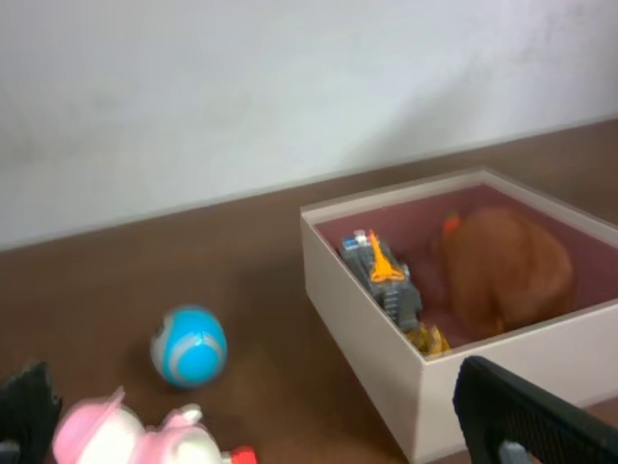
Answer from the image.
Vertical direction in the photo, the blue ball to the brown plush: up.
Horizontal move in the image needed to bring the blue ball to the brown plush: right.
